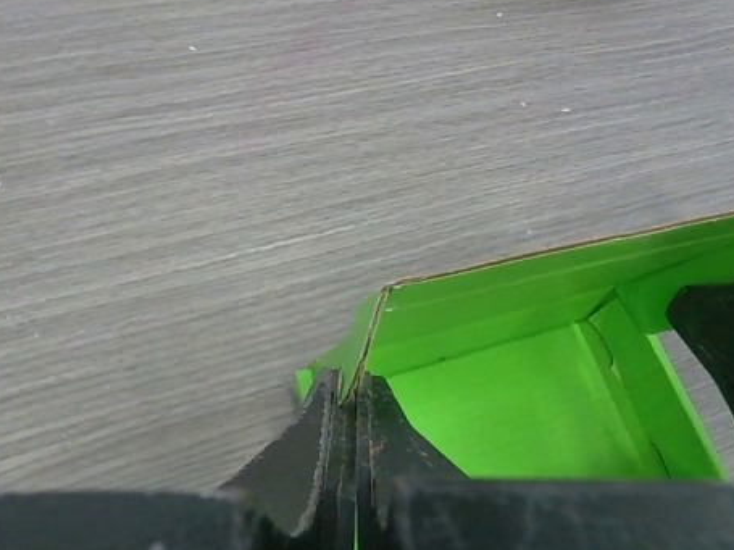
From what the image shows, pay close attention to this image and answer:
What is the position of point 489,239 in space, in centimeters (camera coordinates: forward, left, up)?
(26.5, -5.1, 1.5)

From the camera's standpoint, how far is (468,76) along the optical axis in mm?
304

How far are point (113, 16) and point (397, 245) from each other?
0.163m

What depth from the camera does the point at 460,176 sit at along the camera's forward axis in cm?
27.7

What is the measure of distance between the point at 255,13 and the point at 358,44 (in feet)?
0.163

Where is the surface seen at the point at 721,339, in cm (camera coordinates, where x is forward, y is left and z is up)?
(17.8, -10.1, -1.8)

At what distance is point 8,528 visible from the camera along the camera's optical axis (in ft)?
0.105

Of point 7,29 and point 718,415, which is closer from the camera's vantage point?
point 718,415

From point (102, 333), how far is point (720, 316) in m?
0.197

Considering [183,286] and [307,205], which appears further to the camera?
[307,205]

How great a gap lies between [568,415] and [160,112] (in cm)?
20.2

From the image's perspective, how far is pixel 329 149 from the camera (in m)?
0.272

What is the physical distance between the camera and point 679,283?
19.5 cm

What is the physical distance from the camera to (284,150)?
26.7 centimetres

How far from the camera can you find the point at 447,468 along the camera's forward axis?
0.297ft

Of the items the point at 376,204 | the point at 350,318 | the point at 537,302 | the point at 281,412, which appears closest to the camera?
the point at 537,302

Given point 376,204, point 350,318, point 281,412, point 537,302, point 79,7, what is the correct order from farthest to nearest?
point 79,7 → point 376,204 → point 350,318 → point 281,412 → point 537,302

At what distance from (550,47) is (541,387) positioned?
0.182 metres

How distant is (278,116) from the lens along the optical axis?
275 millimetres

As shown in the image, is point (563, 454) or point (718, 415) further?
point (718, 415)

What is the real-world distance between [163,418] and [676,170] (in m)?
0.252

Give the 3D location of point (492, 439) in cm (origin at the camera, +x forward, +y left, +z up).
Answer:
(22.2, -4.5, -5.9)

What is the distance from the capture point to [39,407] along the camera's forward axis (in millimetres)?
205
